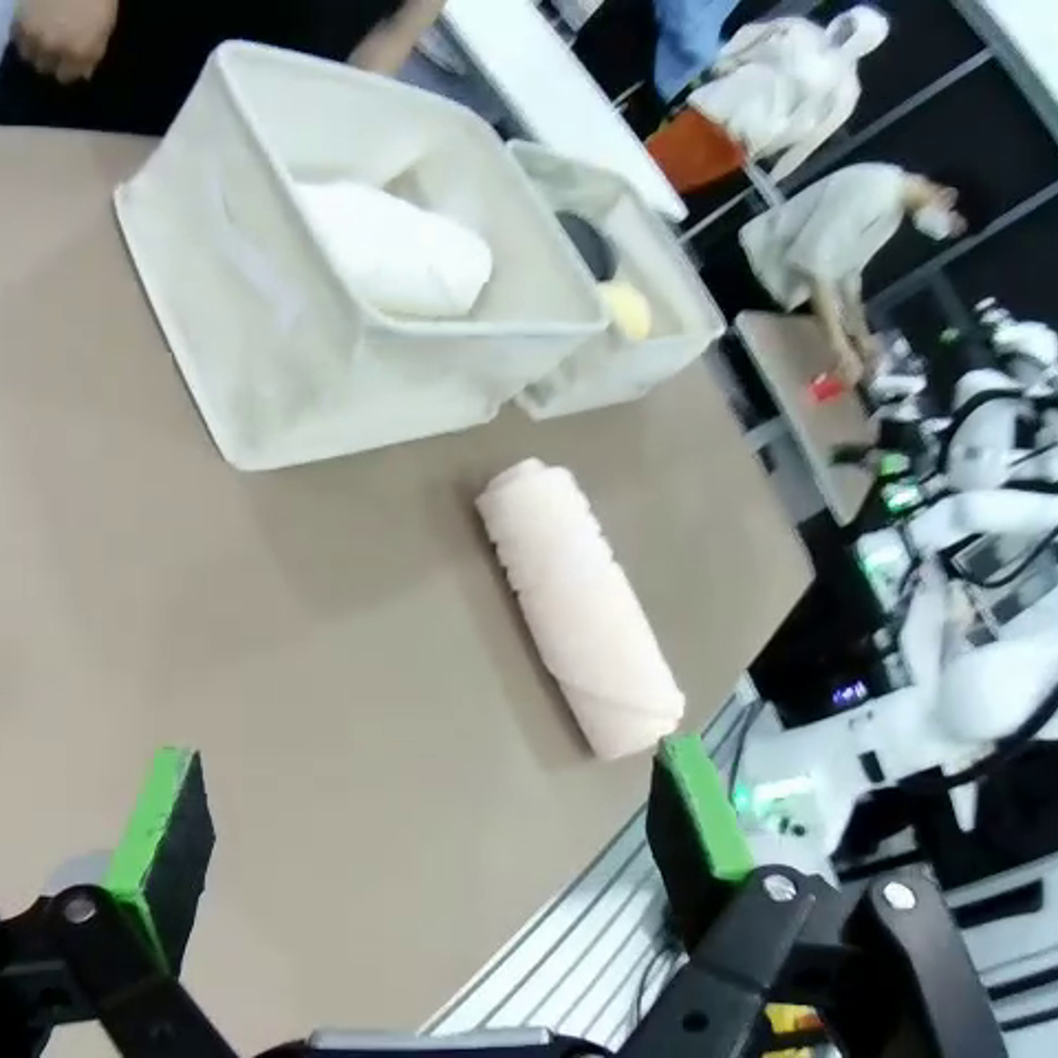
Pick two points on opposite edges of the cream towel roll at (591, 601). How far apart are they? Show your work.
Actual size ≈ 7.3 cm
Edge pixels: (533, 632), (627, 584)
Apparent size = √((627 − 533)² + (632 − 584)²) = 106 px
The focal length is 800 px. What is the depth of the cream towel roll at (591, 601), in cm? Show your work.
Distance from the camera = focal length × actual size / apparent size = 800 × 7.3 / 106 = 55.1 cm
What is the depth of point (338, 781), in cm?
40.2
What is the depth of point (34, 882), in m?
0.278
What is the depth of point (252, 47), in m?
0.397
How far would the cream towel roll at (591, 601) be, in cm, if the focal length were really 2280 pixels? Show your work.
Distance from the camera = focal length × actual size / apparent size = 2280 × 7.3 / 106 = 157.0 cm
